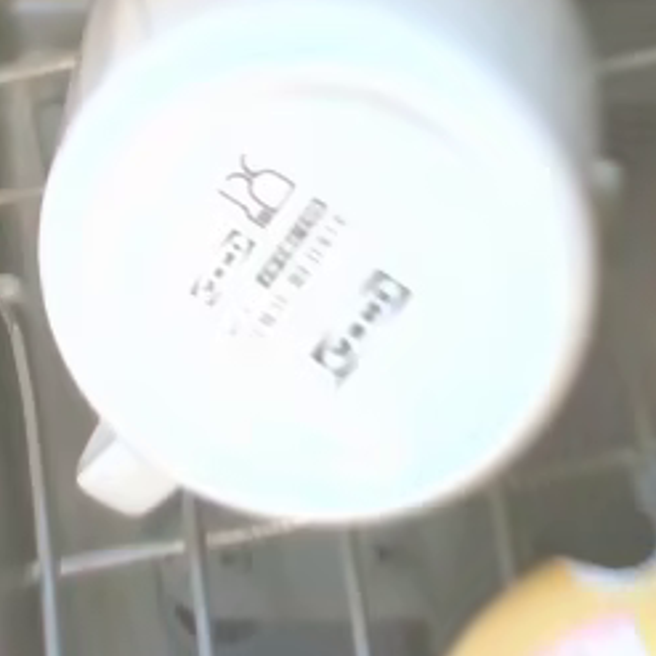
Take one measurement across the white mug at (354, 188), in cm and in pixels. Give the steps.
Actual size ≈ 8.1 cm
Opposite edges: (47, 184), (591, 192)
Apparent size = √((591 - 47)² + (192 - 184)²) = 544 px
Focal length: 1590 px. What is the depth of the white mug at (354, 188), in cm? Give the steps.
Distance = focal length × actual size / apparent size = 1590 × 8.1 / 544 = 23.7 cm
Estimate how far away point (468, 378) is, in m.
0.249
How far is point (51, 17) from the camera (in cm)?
43.1
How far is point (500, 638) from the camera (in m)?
0.277
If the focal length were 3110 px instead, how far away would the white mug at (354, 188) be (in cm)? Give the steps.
Distance = focal length × actual size / apparent size = 3110 × 8.1 / 544 = 46.3 cm
